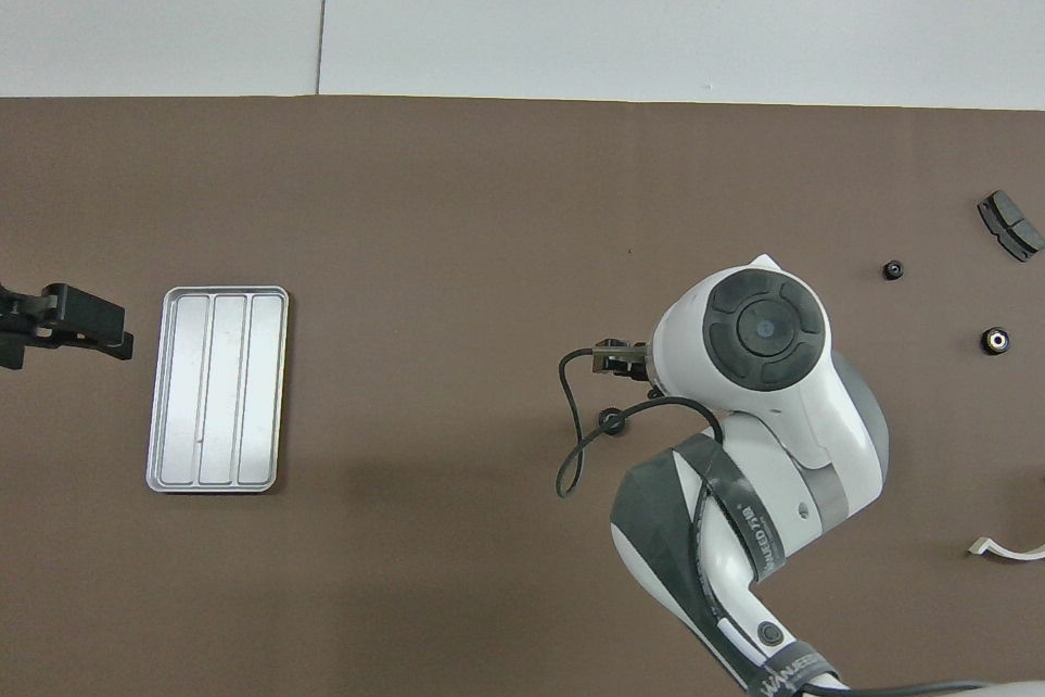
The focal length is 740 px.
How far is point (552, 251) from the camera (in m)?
0.901
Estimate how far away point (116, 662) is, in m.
0.819
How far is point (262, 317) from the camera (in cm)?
88.6
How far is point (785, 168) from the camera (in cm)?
92.5
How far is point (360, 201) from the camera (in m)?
0.903
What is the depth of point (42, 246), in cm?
89.7
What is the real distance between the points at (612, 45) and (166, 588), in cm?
83.7
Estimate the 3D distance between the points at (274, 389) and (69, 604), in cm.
32.5
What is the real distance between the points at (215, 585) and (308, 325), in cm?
31.3
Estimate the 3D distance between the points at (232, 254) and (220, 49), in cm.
27.3
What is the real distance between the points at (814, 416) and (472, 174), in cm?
64.0
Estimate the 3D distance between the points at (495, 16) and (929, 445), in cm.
75.9
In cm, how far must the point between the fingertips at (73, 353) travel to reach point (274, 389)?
26.1
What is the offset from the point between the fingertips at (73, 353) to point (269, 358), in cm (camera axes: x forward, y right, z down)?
26.4, 3.4, -0.7
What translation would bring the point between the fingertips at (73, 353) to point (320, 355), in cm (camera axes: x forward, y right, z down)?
27.4, 9.0, -1.1
